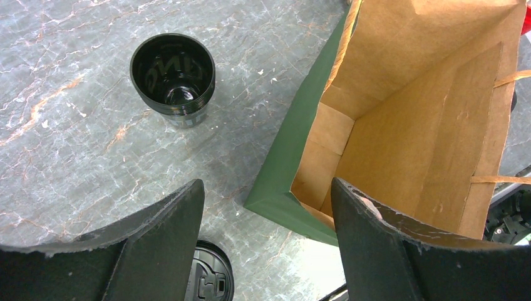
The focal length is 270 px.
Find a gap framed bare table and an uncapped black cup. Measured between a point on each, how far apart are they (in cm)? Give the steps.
Gap framed bare table: pixel (75, 157), depth ~ 36.3 cm
Uncapped black cup: pixel (173, 78), depth ~ 36.8 cm
Offset in the image plane ~ 17.0 cm
Depth offset = 36.8 - 36.3 = 0.5 cm
Distance = sqrt(offset in the image plane**2 + depth offset**2) = sqrt(17.0**2 + 0.5**2) = 17.0 cm
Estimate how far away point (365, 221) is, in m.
0.09
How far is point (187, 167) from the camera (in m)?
0.39
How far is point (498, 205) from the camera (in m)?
0.46
